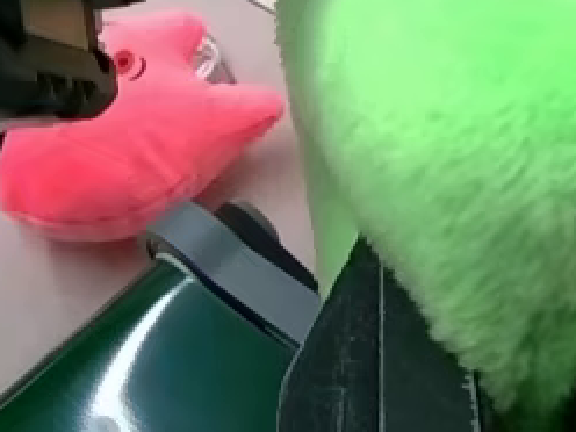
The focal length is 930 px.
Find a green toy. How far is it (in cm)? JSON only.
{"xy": [560, 24], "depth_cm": 6.2}
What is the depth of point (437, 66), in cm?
6.3
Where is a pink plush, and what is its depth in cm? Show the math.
Location: (91, 180)
Endpoints: (42, 231), (194, 70)
Apparent size = sqrt((194 - 42)^2 + (231 - 70)^2) = 221 px
Real size ≈ 7.3 cm
Depth = focal length * real size / apparent size = 930 * 7.3 / 221 = 30.7 cm
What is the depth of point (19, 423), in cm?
21.2
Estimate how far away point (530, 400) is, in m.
0.067
